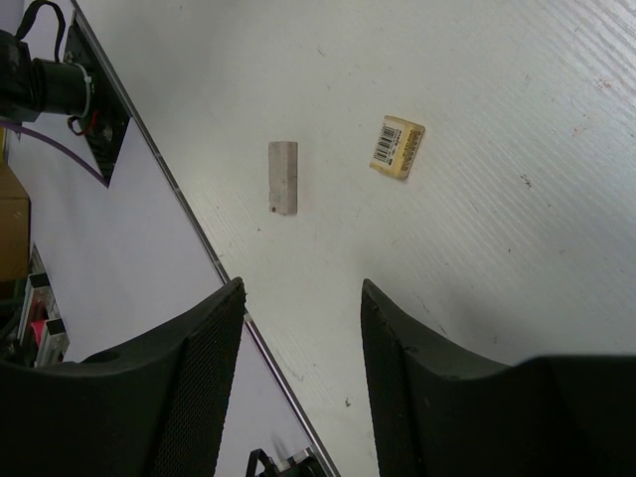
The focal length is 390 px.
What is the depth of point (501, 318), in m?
0.21
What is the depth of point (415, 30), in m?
0.22
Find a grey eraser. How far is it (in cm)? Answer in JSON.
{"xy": [283, 151], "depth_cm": 29.0}
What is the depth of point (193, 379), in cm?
8.7
